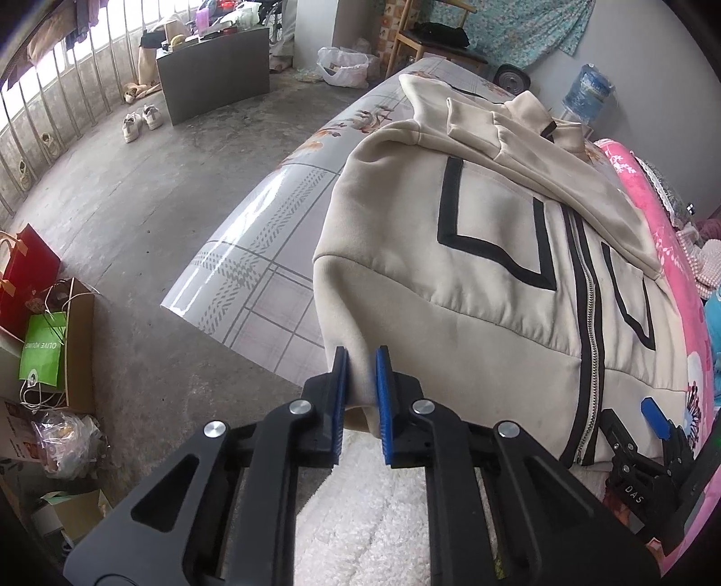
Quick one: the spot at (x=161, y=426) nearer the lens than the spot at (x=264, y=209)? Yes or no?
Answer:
No.
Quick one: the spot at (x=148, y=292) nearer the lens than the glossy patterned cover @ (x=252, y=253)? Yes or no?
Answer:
No.
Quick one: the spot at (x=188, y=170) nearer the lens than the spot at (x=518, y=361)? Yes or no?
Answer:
No.
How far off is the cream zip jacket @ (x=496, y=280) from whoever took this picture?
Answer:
7.2in.
